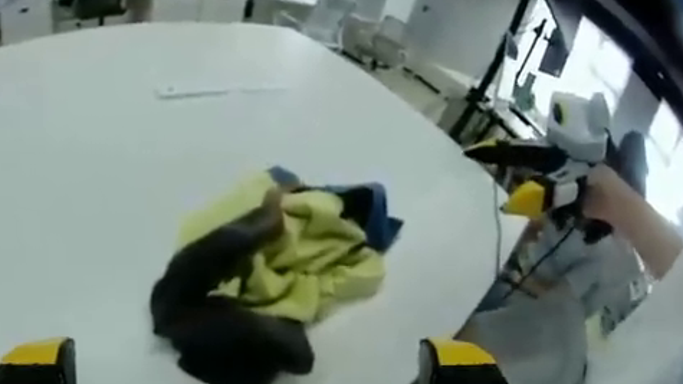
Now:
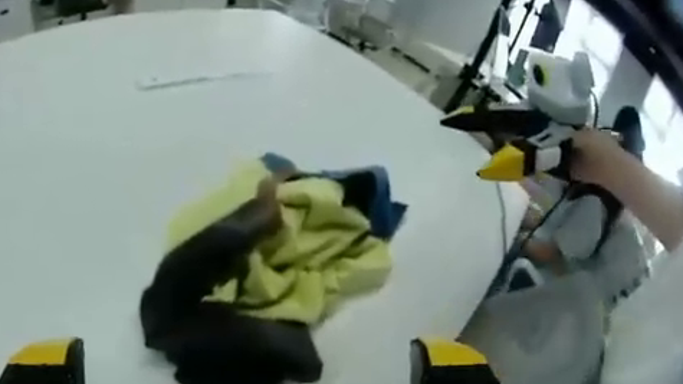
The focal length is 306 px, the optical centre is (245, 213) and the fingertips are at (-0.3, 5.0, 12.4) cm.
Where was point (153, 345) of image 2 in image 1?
[160, 333]
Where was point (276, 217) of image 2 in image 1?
[279, 225]
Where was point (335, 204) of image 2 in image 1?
[334, 216]
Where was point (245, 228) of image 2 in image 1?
[250, 232]
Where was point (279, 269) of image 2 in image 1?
[279, 271]
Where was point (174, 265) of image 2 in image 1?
[185, 261]
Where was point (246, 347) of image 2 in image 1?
[246, 338]
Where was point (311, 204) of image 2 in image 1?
[312, 215]
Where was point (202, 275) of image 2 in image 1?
[209, 272]
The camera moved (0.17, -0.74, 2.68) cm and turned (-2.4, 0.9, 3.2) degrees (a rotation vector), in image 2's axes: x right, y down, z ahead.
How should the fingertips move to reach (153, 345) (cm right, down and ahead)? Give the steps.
Same point in image 1: (160, 333)
Lens distortion: too large to triangulate
Estimated depth ≈ 20.7 cm
Right of the camera ≈ -6.9 cm
Down from the camera ≈ 10.0 cm
Offset = (right, down, depth) − fingertips = (-6.9, 10.0, 20.7) − (-0.3, 5.0, 12.4) = (-6.6, 5.0, 8.3) cm
Between the fingers? no
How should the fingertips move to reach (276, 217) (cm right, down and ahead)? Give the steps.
Same point in image 1: (279, 225)
Lens distortion: small
Without the rotation = (279, 225) rotated by (2.4, -0.9, -3.2) degrees = (274, 210)
Parallax in y = 210 − 217 = -7 px, too small to triangulate
Estimated depth ≈ 25.6 cm
Right of the camera = (x − centre x) × depth / focal length = (276 − 245) × 25.6 / 306 = 2.6 cm
Down from the camera = (y − centre y) × depth / focal length = (217 − 213) × 25.6 / 306 = 0.3 cm
Offset = (right, down, depth) − fingertips = (2.6, 0.3, 25.6) − (-0.3, 5.0, 12.4) = (2.9, -4.7, 13.2) cm
Between the fingers? no
